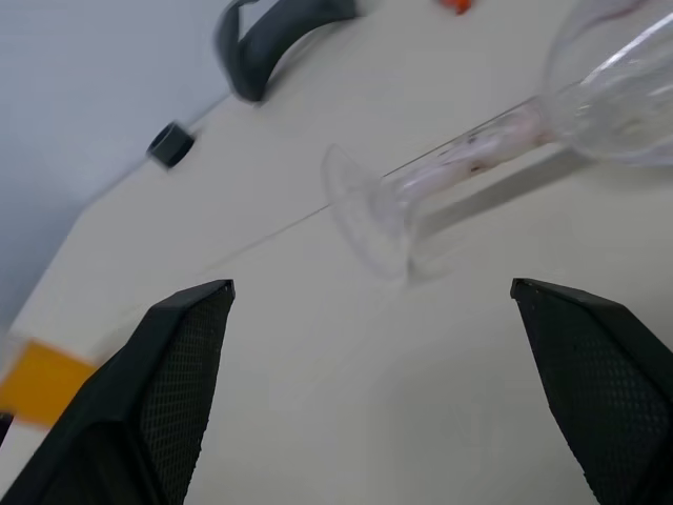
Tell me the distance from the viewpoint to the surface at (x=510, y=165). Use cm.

Measured from the camera, the surface at (x=510, y=165) is 20.4 centimeters away.

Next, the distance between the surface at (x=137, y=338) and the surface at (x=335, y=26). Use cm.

A string stretched from the surface at (x=137, y=338) to the surface at (x=335, y=26) would measure 53.7 centimeters.

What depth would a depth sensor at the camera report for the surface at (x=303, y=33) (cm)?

The surface at (x=303, y=33) has a depth from the camera of 50.6 centimeters.

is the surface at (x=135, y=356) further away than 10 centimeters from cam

no

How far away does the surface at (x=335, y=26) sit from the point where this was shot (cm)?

The photo places the surface at (x=335, y=26) at a depth of 51.1 centimeters.

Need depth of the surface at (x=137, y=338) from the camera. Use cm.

The surface at (x=137, y=338) appears at a camera distance of 6.7 centimeters.

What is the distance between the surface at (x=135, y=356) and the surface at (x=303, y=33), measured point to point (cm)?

Going straight from the surface at (x=135, y=356) to the surface at (x=303, y=33) covers 53.0 centimeters.

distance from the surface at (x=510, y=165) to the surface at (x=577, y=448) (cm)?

The actual distance between the surface at (x=510, y=165) and the surface at (x=577, y=448) is close to 15.7 centimeters.

